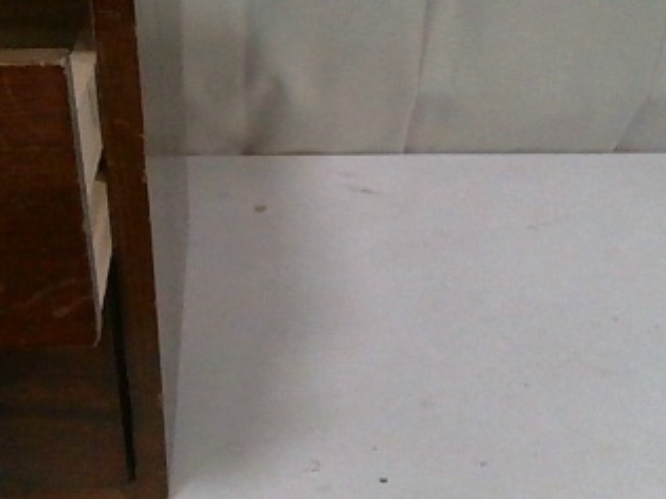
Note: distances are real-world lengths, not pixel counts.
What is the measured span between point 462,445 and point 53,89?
0.258 m

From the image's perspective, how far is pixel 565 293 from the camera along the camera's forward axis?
500 mm

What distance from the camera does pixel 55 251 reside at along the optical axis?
8.17 inches

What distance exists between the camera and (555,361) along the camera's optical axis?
0.442m

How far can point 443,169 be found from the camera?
644mm

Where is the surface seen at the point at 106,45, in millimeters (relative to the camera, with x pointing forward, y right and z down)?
(235, -64, -58)

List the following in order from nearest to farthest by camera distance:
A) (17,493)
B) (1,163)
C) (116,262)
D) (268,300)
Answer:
(1,163) → (116,262) → (17,493) → (268,300)

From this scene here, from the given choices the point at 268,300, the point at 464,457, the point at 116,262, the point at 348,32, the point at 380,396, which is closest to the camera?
the point at 116,262

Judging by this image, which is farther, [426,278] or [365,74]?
[365,74]

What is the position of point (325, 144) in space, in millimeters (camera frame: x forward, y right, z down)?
(652, -7, -81)

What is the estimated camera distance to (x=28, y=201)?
0.199 m

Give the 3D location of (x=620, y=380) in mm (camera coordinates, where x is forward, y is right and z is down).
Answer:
(431, 143, 66)

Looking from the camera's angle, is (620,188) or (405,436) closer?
(405,436)

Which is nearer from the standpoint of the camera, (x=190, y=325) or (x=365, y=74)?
(x=190, y=325)

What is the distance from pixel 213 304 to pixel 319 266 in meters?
0.076

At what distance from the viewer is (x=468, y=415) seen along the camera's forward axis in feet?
1.303

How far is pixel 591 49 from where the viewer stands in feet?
2.025

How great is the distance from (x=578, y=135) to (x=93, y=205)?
0.514m

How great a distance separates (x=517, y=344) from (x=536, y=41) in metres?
0.256

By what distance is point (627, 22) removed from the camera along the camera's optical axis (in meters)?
0.605

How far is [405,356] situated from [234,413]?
3.87 inches

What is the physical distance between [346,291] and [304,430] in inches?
4.93

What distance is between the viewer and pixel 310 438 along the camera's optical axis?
1.232 feet
